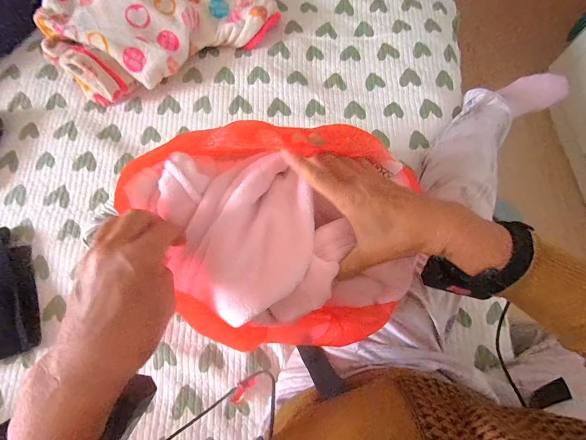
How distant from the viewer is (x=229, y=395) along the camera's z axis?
0.503 meters

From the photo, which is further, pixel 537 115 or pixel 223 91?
pixel 537 115

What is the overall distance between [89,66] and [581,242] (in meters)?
1.681

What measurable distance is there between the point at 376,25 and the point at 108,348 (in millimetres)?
840

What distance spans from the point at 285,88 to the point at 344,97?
0.443 ft

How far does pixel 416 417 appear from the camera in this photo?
0.678ft

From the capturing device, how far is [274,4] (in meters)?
0.701

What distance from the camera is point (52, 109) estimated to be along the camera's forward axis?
0.663m

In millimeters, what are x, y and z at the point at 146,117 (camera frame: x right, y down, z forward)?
(-334, -233, 671)

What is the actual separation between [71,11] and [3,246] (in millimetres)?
518

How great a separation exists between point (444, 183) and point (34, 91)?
90.5 cm

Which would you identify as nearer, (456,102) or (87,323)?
(87,323)

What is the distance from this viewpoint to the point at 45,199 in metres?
0.609

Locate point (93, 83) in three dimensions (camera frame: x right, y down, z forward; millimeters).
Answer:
(-425, -291, 626)

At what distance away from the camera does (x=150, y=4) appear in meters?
0.623

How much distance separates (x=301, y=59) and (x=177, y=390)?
0.735 meters

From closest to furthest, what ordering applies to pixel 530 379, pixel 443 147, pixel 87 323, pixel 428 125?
1. pixel 87 323
2. pixel 530 379
3. pixel 443 147
4. pixel 428 125

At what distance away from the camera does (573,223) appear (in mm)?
1143

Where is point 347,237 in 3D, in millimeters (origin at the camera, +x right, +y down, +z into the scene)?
(57, 18, 303)

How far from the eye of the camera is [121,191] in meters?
0.281

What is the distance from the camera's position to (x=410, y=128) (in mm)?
650

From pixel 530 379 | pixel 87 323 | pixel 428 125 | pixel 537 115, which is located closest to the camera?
pixel 87 323

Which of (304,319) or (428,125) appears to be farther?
(428,125)
